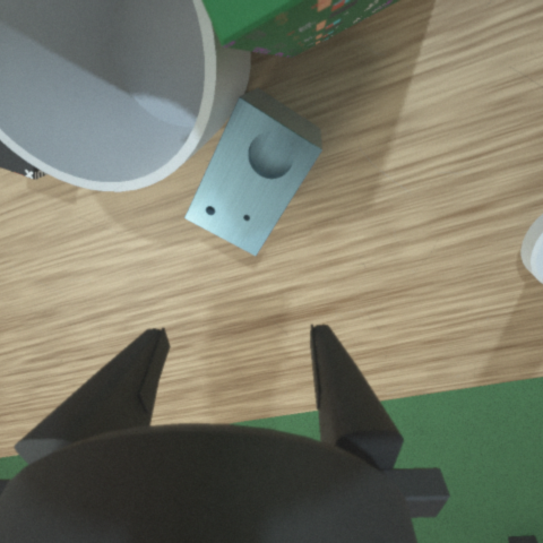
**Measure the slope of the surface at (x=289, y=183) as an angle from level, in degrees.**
0

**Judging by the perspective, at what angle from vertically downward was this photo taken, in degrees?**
33

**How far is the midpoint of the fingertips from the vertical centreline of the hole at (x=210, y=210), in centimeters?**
5.1

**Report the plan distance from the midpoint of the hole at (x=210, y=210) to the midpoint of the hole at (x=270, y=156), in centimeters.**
5.8

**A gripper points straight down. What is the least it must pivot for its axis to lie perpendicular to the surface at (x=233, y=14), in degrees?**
0

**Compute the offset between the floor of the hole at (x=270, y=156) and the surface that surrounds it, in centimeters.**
1.0

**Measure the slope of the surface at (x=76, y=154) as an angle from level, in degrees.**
89

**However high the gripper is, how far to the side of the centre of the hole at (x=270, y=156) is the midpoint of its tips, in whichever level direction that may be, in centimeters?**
2.4

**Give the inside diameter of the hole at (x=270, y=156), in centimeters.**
2.9

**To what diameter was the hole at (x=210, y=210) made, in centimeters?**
0.7

